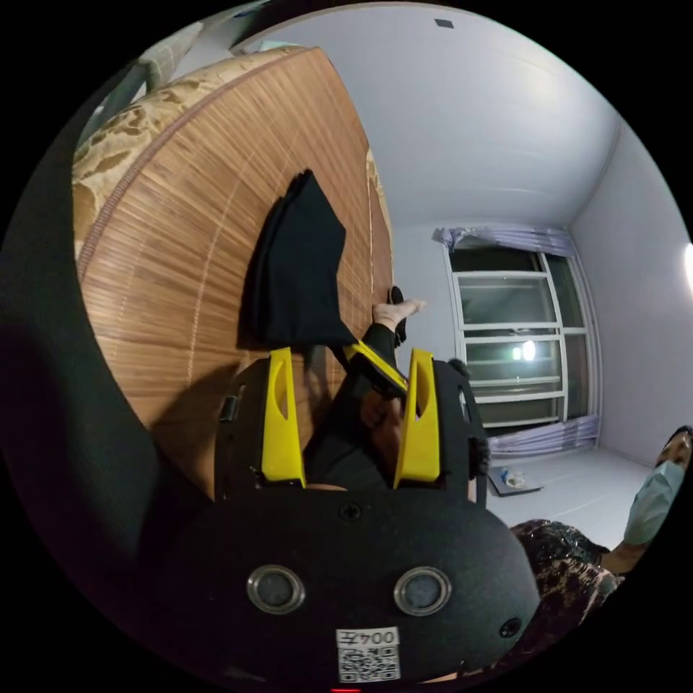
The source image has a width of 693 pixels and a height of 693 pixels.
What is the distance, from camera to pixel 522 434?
1737 mm

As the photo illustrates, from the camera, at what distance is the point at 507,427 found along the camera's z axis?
200.0cm

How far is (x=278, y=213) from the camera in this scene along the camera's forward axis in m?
0.25

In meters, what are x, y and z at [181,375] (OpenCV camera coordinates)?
(-0.149, 0.019, 0.145)

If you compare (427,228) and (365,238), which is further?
(427,228)

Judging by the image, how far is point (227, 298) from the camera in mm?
195

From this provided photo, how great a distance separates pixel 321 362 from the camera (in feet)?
1.38

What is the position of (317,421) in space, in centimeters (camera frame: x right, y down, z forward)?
(-6.4, 13.9, 40.2)

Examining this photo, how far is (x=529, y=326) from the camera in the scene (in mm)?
1976

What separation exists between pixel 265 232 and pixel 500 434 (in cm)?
293.8

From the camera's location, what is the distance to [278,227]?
0.25m

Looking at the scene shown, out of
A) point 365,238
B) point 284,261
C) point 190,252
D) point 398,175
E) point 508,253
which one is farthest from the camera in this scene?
point 508,253

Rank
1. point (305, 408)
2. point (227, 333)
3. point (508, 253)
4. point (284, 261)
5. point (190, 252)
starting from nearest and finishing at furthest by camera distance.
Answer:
point (190, 252) < point (227, 333) < point (284, 261) < point (305, 408) < point (508, 253)

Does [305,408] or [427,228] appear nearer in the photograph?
[305,408]

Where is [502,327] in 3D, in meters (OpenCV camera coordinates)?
(1.910, -0.324, 2.103)

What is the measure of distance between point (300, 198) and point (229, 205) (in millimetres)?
153

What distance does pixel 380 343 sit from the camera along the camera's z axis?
71.5 cm

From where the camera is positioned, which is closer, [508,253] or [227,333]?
[227,333]

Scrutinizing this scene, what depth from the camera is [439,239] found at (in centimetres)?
242.3

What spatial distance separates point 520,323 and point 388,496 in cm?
297.0

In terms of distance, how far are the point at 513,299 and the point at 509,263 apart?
53.3cm

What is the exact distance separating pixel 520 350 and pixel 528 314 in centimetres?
51.7

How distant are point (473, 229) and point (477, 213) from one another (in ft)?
0.84
